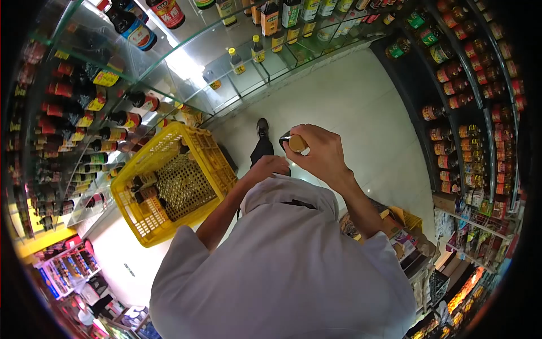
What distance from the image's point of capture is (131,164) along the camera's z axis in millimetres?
611

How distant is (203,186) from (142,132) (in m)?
0.460

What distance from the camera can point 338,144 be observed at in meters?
0.275

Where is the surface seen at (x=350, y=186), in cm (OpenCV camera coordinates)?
(15.7, 6.5, 29.5)

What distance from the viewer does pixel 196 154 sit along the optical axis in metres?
0.567

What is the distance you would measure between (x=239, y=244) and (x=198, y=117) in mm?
1011

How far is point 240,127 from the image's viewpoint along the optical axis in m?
1.477

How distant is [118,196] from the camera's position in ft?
2.024

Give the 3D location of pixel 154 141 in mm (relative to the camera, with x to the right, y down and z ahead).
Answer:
(-454, -45, 599)

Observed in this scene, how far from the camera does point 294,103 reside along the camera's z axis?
1466mm

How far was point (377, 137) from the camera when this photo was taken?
4.310 ft

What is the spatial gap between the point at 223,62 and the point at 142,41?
2.363 ft

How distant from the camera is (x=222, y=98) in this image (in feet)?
3.870

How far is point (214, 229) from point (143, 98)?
0.549 metres

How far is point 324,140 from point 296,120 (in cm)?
125.3

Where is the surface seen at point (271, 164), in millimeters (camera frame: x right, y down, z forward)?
(13, 34, 492)

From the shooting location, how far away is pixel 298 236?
0.897 feet

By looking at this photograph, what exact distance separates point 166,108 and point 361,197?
92.8 cm
